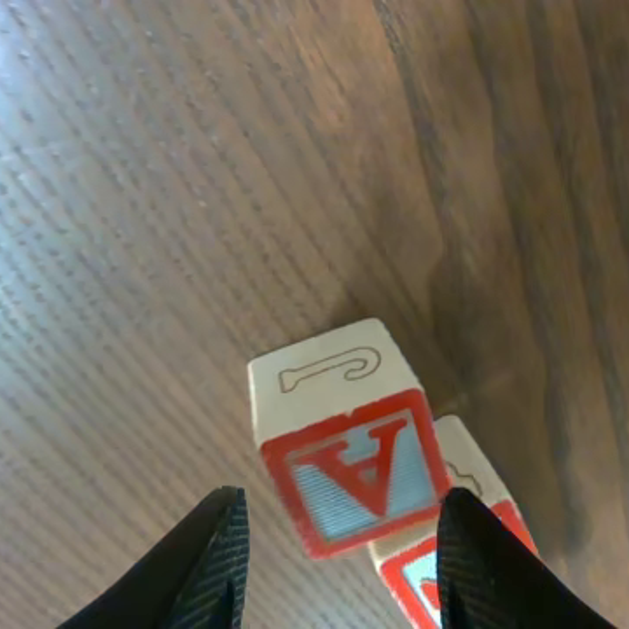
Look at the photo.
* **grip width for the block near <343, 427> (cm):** 3
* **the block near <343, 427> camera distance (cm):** 10
